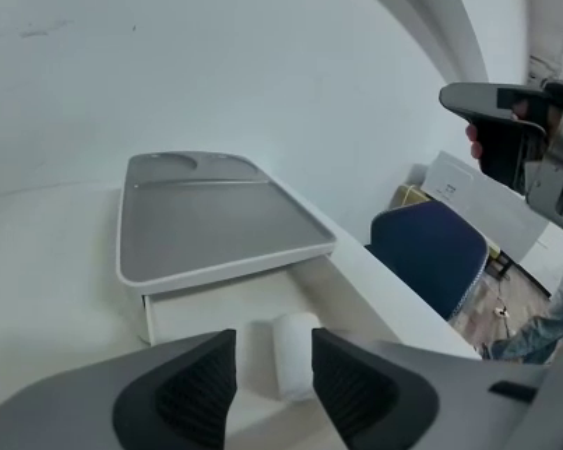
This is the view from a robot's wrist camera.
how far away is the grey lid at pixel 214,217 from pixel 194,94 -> About 31.5 centimeters.
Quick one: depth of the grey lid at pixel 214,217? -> About 19.4 centimeters.
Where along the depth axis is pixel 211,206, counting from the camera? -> About 20.9 centimeters.
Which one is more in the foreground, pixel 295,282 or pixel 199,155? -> Pixel 295,282.
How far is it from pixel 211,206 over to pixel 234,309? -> About 10.7 centimeters.
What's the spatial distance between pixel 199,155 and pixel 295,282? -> About 24.5 centimeters.
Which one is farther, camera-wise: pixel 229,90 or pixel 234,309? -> Pixel 229,90.
